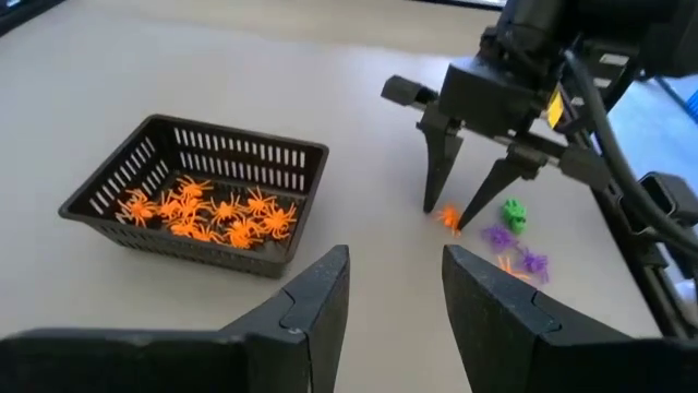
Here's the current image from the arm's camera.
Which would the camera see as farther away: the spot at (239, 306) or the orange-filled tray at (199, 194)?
The orange-filled tray at (199, 194).
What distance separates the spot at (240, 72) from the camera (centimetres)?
44 centimetres.
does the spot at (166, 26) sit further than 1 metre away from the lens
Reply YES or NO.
NO.
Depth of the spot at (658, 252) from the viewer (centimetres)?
30 centimetres.
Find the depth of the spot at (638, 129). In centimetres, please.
189 centimetres.
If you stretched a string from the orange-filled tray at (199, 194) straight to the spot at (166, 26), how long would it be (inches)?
13 inches.
